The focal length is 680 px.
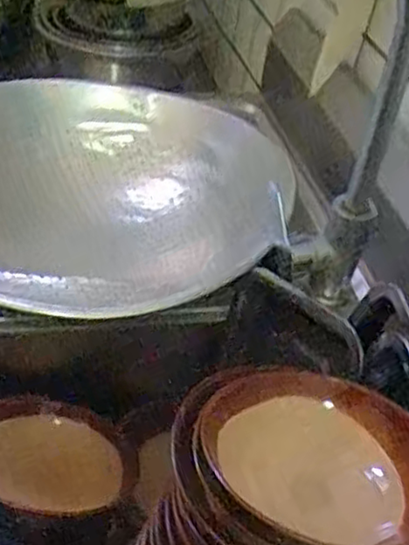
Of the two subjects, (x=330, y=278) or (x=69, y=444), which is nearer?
(x=69, y=444)

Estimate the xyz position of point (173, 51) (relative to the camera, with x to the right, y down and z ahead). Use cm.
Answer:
(-6.9, -42.1, 142.3)

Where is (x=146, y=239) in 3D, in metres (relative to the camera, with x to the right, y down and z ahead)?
(-0.085, -0.043, 0.981)

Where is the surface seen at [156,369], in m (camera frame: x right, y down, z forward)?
(-0.055, 0.111, 0.761)

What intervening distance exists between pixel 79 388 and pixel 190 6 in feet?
2.899

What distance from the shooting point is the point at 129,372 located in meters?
0.759

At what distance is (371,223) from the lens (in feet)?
2.432

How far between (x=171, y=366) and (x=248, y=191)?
0.891 feet

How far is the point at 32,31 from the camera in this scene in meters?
1.463

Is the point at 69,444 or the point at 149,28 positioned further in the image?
the point at 149,28

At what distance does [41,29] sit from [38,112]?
50.0cm

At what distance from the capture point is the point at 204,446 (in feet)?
1.505

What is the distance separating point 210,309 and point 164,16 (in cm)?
82.6

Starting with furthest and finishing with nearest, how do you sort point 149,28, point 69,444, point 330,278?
point 149,28, point 330,278, point 69,444

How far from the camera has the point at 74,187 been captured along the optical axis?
1.048 meters

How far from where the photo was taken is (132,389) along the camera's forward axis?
76.4cm

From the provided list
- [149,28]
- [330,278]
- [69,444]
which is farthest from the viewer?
[149,28]

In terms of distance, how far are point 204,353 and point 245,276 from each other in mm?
98

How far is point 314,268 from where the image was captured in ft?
2.514

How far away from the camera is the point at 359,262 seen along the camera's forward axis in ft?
2.545

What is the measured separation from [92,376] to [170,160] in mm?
424

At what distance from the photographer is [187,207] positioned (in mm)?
994
